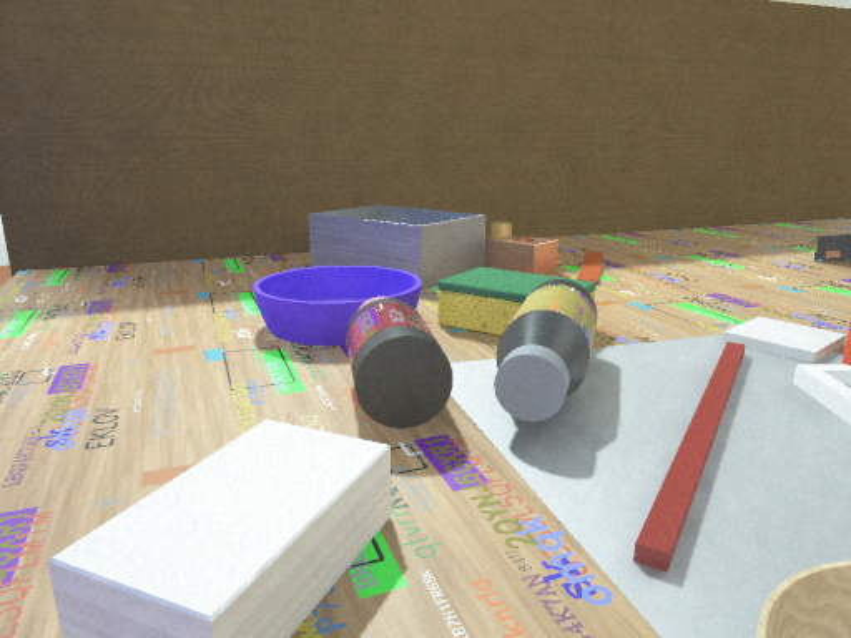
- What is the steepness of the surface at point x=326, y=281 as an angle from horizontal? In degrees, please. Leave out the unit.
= 77
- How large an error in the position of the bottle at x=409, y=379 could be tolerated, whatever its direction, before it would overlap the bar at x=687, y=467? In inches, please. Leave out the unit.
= 4
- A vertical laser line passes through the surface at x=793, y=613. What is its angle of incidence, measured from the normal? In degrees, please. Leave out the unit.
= 74
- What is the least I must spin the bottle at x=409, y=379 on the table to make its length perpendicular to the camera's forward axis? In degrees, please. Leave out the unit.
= 80
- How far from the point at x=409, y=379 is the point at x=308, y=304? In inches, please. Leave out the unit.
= 5
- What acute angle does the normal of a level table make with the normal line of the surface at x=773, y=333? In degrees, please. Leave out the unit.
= 1
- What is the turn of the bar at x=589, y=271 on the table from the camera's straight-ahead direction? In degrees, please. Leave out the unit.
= 17
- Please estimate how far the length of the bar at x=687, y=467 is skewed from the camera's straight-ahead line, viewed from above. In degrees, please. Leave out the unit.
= 31
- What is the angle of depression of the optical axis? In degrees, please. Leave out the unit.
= 16
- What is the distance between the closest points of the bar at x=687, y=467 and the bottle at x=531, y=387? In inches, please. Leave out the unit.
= 2
